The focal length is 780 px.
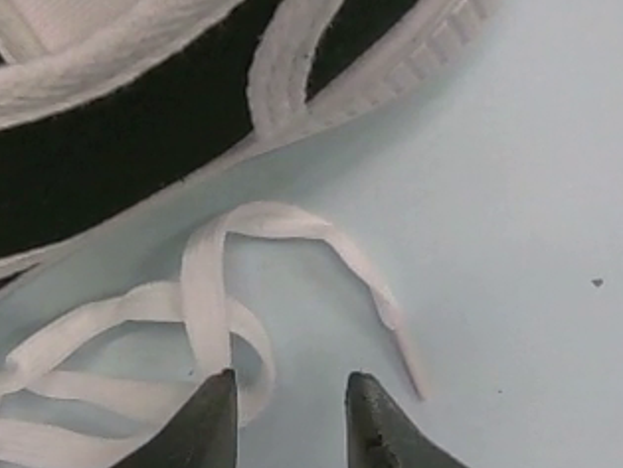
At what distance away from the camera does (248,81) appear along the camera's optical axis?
0.104 metres

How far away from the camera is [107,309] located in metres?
0.171

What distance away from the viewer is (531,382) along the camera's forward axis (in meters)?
0.170

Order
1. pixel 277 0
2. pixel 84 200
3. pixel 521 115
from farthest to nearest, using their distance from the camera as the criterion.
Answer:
1. pixel 521 115
2. pixel 84 200
3. pixel 277 0

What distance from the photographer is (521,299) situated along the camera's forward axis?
6.60 inches

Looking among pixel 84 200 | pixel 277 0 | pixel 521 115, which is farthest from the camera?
pixel 521 115

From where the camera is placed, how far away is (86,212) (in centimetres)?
11.8

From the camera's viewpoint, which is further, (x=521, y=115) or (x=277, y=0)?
(x=521, y=115)

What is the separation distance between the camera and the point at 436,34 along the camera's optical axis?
0.408 feet

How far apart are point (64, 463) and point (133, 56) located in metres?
0.118

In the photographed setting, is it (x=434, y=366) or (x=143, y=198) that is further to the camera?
(x=434, y=366)

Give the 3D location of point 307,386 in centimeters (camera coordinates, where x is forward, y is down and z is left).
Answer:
(17.5, 3.5, 0.1)

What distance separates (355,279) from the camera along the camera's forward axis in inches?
6.72

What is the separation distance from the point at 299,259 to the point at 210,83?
75mm

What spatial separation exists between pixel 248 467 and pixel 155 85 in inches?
4.37

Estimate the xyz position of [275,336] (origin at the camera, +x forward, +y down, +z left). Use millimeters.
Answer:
(174, 23, 8)

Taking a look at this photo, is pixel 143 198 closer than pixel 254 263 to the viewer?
Yes

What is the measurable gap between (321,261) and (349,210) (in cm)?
1.3

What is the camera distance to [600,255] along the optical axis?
165mm

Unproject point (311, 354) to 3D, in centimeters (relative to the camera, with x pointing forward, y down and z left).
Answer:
(17.4, 2.8, 0.0)

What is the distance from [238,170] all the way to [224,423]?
0.065 metres

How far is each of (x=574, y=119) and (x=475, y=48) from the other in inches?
0.98

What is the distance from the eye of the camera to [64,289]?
0.580 ft
